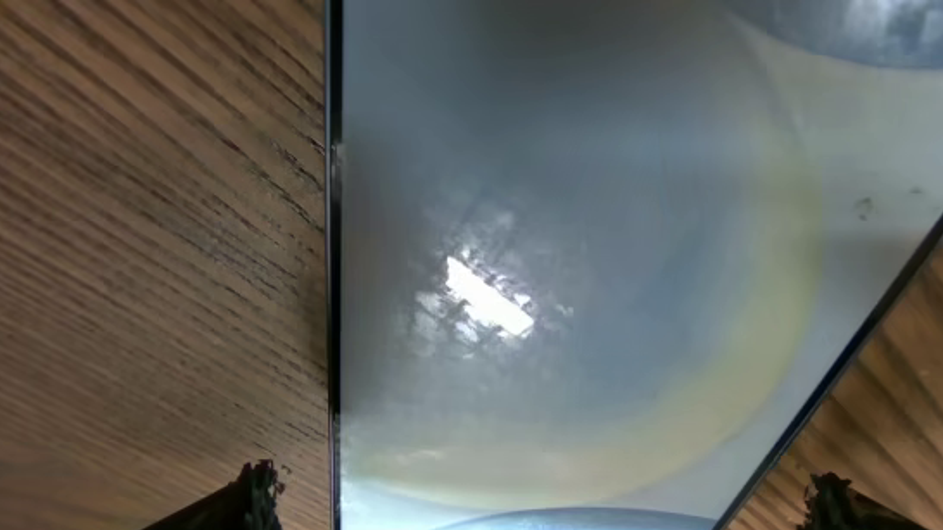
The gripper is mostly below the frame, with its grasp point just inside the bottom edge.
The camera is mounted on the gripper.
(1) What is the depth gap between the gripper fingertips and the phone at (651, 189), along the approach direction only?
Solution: 0.7 cm.
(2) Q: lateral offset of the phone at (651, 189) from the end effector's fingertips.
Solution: Right: 1.6 cm.
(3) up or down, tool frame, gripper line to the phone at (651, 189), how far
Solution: Up: 5.3 cm.
